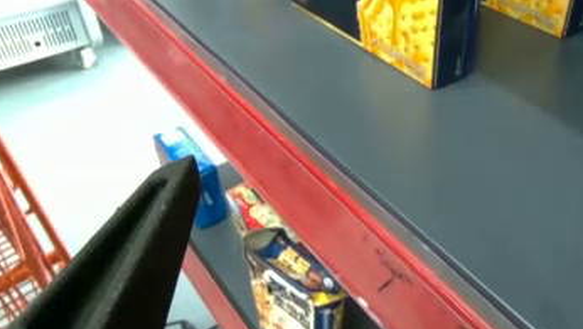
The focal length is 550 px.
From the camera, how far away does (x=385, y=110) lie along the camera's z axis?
35.1 cm

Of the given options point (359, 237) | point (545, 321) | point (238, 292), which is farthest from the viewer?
point (238, 292)

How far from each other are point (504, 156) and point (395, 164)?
64mm

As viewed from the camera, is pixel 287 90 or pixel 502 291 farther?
pixel 287 90

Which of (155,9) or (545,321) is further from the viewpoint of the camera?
(155,9)

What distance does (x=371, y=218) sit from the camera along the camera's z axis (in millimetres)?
291

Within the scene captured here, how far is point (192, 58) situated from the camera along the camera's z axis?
0.432 meters

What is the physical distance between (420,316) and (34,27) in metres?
1.989

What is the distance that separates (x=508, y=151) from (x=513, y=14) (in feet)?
0.559

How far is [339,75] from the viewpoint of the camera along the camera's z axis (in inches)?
15.14

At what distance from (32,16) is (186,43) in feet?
5.647

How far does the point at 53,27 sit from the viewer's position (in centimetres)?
200.1

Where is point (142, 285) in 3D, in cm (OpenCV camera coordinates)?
(-2.4, 2.0, 9.7)

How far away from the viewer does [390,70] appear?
1.264ft

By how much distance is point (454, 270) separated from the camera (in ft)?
0.838

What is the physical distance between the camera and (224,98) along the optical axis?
1.310 ft

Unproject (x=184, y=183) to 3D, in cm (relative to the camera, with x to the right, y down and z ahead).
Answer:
(-2.1, 0.4, 11.8)

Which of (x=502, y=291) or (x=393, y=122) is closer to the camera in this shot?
(x=502, y=291)

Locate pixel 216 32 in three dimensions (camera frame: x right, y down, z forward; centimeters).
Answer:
(-5.5, -10.0, 44.3)

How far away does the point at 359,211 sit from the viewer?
298mm

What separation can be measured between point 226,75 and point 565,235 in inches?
9.77

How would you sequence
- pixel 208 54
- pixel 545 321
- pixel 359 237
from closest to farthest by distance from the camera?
pixel 545 321 → pixel 359 237 → pixel 208 54

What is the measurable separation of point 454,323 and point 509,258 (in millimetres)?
41
